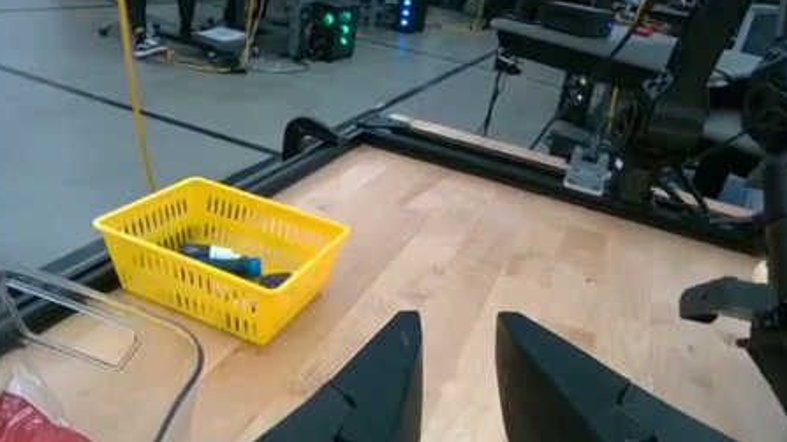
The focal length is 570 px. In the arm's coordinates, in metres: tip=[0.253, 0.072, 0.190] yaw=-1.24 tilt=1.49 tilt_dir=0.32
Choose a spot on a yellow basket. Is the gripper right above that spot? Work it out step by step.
Yellow basket: pixel (201, 213)
Where the gripper would land: below the picture
Offset right in the picture: about -0.163 m
Offset up in the picture: about 0.357 m
Picture right, in the arm's axes = (cos(yaw), sin(yaw)) = (cos(-1.24), sin(-1.24)) = (0.325, -0.946)
Picture up, in the arm's axes = (-sin(yaw), cos(yaw)) = (0.946, 0.325)
Move = offset right * picture right + offset up * picture up = -0.163 * (0.325, -0.946) + 0.357 * (0.946, 0.325) = (0.285, 0.270) m
Goal = tip + move = (0.253, 0.072) + (0.285, 0.270) = (0.538, 0.342) m
Distance to move = sqrt(0.285^2 + 0.270^2) = 0.393 m
Lined up (within 0.02 m)? 0.393 >= 0.02, so no
